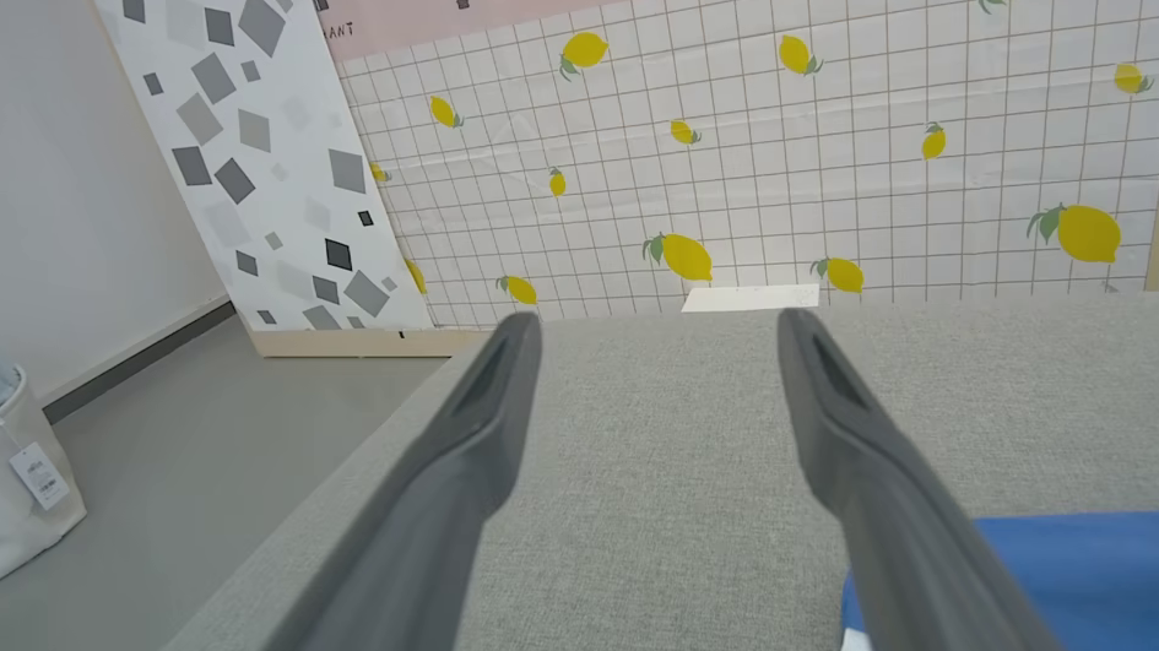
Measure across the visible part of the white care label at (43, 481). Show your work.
True size ≈ 10.7 cm
Endpoints: (22, 451), (58, 502)
Apparent size = √((58 − 22)² + (502 − 451)²) = 62 px
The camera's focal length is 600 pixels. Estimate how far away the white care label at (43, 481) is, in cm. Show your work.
Distance from the camera = focal length × true size ÷ apparent size = 600 × 10.7 ÷ 62 = 103.5 cm
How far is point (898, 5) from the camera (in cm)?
77.8
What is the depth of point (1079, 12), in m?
0.724
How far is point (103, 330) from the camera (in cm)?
153.9
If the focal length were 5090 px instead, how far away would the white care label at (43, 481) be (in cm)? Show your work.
Distance from the camera = focal length × true size ÷ apparent size = 5090 × 10.7 ÷ 62 = 878.4 cm
